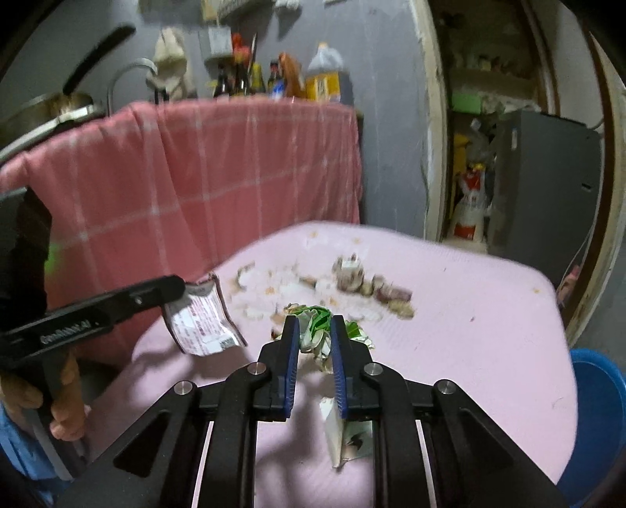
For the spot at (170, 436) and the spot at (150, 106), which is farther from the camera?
the spot at (150, 106)
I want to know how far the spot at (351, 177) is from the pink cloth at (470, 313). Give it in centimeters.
52.5 centimeters
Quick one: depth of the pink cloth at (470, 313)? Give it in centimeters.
20.0 centimeters
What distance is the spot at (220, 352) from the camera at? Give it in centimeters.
19.2 centimeters
